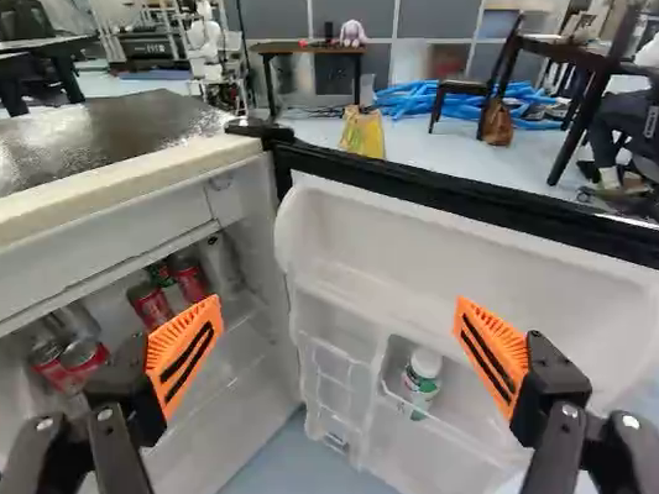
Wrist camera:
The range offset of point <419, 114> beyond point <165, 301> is 2.49 m.
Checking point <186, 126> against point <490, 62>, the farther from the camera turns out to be point <490, 62>.
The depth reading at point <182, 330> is 0.15 m.
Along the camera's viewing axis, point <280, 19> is 2.76 m out.
